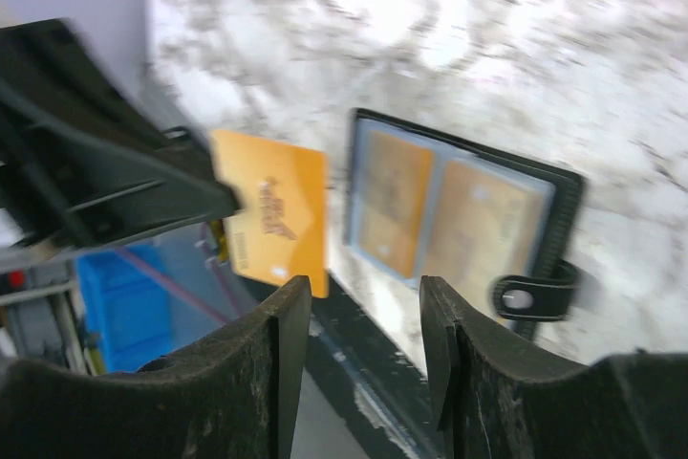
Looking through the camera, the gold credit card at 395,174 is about 25.6 cm away.
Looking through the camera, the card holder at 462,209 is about 22.5 cm away.
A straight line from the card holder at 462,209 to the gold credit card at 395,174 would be 5.3 cm long.
